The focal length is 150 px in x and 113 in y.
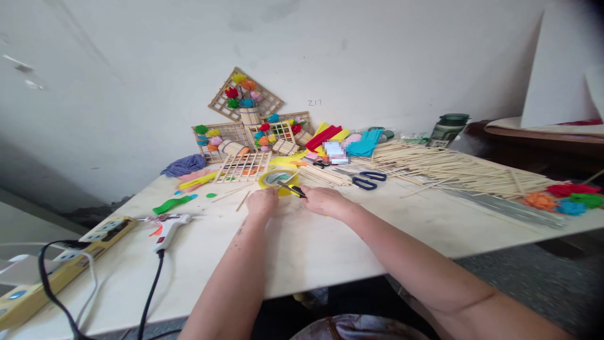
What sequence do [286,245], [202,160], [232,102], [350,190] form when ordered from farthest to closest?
[202,160] > [232,102] > [350,190] > [286,245]

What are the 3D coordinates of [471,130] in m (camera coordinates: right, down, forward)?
(1.101, -0.322, 0.930)

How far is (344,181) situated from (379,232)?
0.249 m

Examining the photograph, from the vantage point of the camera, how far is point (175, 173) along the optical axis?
0.600 meters

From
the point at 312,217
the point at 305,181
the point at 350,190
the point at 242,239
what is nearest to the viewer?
the point at 242,239

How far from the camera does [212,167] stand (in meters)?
0.651

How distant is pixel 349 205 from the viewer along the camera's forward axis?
24.7 centimetres

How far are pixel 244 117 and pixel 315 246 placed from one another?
65.3 cm

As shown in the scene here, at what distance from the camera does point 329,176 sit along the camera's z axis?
0.498 meters

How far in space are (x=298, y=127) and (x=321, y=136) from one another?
0.114 meters

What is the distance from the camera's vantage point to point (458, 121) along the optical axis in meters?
0.516

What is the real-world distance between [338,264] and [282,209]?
0.187m

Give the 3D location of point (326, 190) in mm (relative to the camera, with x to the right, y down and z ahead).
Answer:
(59, 60, 301)

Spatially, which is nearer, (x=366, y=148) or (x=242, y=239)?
(x=242, y=239)

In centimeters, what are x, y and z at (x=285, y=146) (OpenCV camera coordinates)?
(-4.8, -12.5, 64.3)

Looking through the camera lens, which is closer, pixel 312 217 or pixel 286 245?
pixel 286 245

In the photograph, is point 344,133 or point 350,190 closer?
point 350,190

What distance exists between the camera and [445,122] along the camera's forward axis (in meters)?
0.541

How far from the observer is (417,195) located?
38.7 centimetres

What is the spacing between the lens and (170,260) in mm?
286

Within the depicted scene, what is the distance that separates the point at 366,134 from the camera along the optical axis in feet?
2.379

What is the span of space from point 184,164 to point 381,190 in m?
0.776

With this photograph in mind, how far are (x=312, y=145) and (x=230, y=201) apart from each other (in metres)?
0.402
